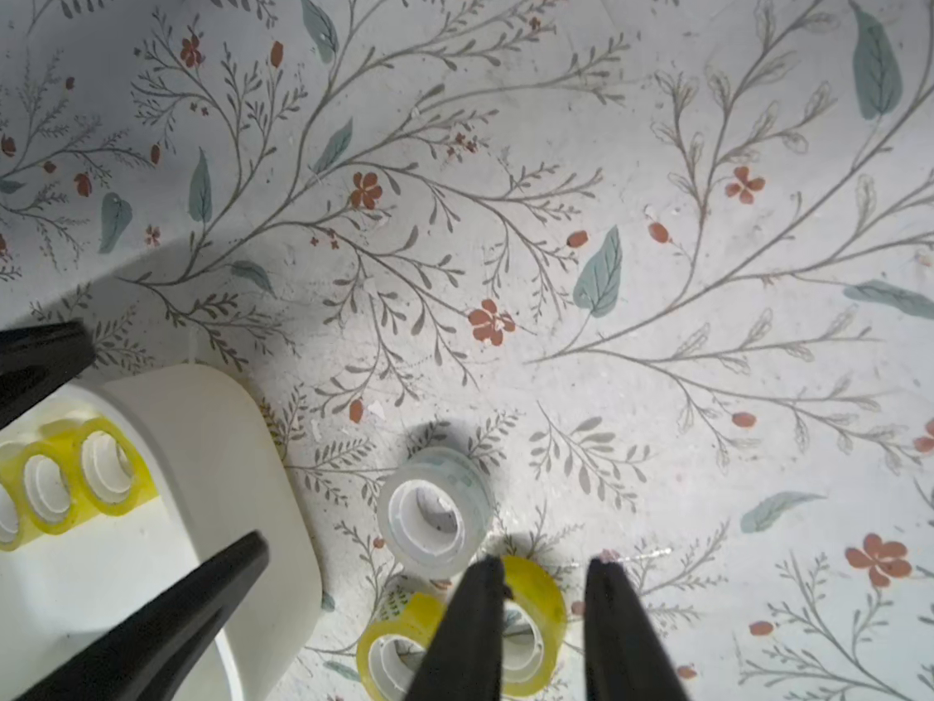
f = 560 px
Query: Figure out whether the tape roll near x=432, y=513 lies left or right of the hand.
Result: left
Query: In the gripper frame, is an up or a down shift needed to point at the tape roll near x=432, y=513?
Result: down
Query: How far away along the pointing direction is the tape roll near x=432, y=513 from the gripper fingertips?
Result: 11.6 cm
